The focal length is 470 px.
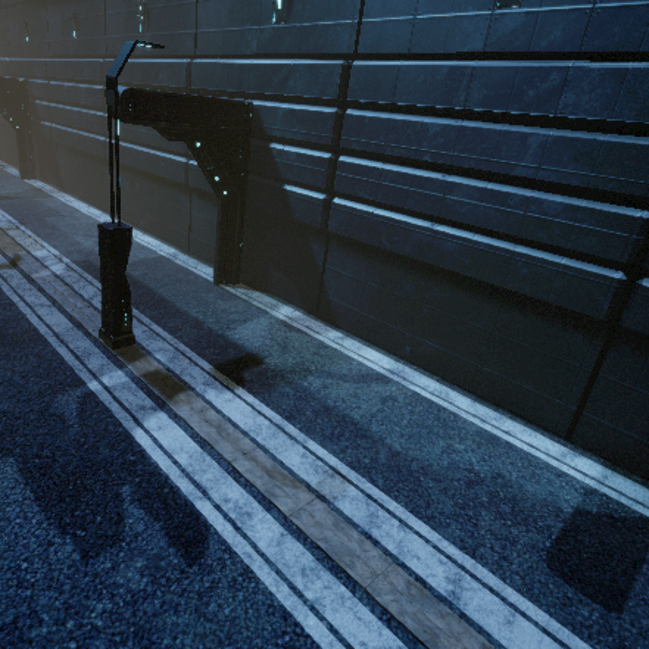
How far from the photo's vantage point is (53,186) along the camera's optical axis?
902 inches

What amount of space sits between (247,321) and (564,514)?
728 cm

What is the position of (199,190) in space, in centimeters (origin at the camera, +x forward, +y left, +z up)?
(1423, 394, 419)

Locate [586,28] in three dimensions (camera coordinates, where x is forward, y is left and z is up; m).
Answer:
(7.19, -3.80, 4.36)

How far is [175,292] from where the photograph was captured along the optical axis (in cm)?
1241

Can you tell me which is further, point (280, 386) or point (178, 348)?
point (178, 348)

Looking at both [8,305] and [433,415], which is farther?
[8,305]

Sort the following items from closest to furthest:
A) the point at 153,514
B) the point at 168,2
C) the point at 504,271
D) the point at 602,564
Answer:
1. the point at 153,514
2. the point at 602,564
3. the point at 504,271
4. the point at 168,2

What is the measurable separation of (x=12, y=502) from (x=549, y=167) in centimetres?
903

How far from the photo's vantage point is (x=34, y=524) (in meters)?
5.37

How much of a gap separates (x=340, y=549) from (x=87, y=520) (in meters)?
3.09

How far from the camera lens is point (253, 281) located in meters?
13.6

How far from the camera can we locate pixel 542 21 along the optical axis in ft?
24.6

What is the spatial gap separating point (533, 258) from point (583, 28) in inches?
135

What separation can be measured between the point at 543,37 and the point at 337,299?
20.9 feet

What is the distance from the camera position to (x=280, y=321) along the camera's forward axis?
11.7 meters

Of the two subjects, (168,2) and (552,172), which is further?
(168,2)

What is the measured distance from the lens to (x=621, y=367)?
7957 mm

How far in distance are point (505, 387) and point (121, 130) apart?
15.6 metres

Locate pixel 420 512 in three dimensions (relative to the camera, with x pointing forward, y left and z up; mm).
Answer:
(6663, -1256, -2542)

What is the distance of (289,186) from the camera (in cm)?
1163

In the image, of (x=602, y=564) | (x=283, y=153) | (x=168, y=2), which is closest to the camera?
(x=602, y=564)

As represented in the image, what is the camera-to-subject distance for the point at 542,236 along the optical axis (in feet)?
26.4
